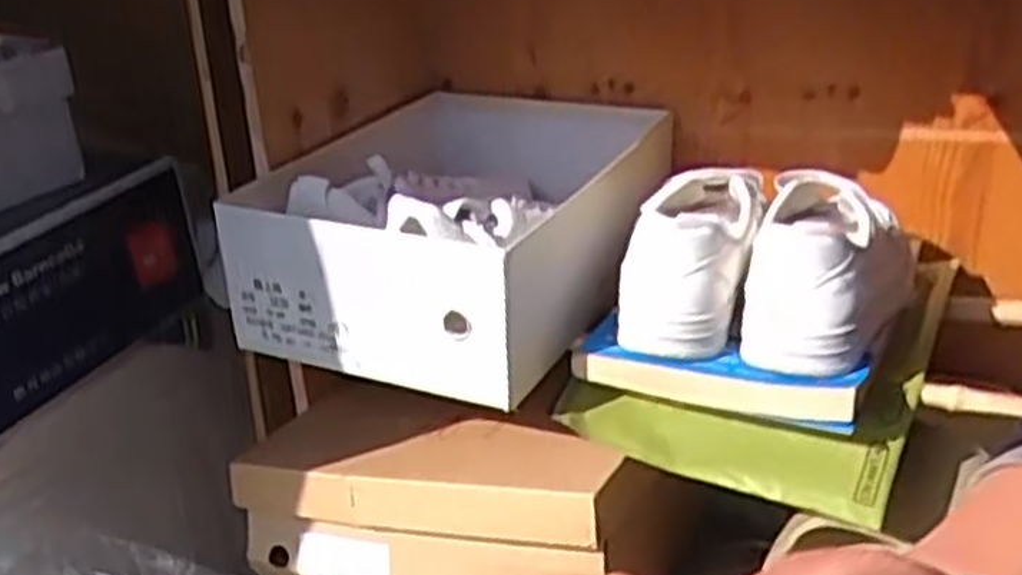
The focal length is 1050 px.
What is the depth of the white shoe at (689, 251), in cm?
63.7
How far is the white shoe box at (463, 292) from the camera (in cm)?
73.5
